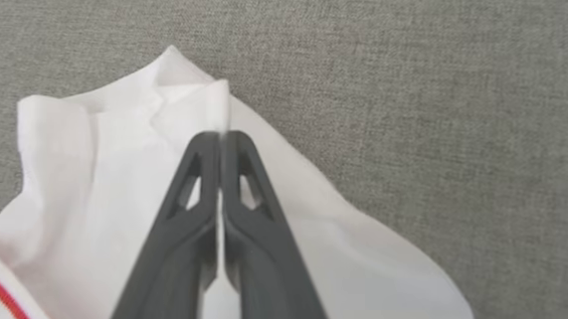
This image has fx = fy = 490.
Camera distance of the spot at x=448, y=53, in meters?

0.140

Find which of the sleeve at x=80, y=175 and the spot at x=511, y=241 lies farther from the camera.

sleeve at x=80, y=175

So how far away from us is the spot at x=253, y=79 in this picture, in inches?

6.1

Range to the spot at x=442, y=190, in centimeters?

13.1

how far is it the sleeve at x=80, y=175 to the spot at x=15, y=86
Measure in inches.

2.4

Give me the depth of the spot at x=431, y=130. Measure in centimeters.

13.5

